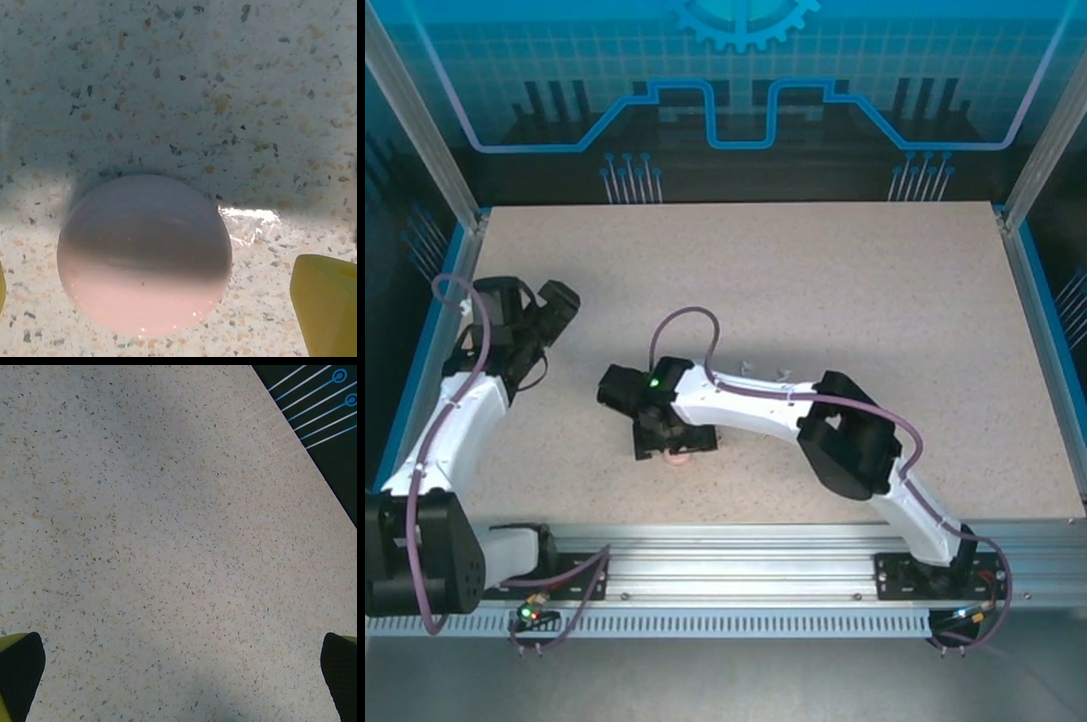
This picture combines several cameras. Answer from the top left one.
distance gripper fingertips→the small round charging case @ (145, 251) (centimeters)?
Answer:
0.6
